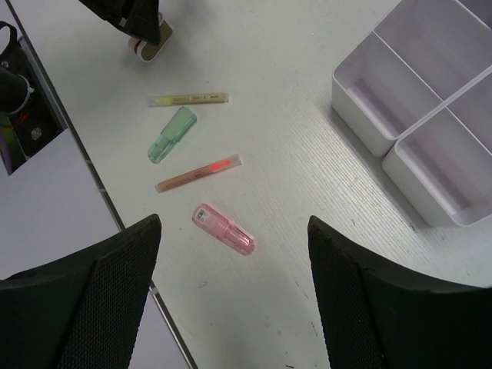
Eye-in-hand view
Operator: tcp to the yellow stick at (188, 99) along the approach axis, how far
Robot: Roughly 26.8 cm.
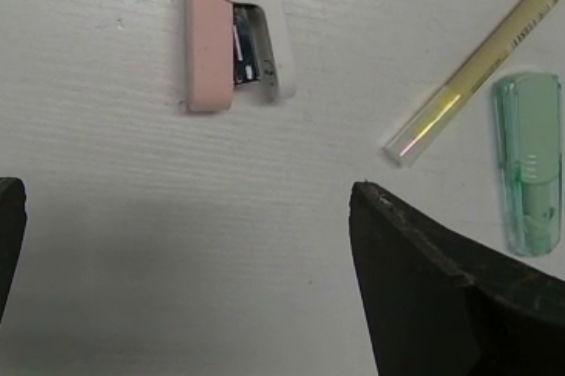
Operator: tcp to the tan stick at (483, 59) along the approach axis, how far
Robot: Roughly 10.7 cm.
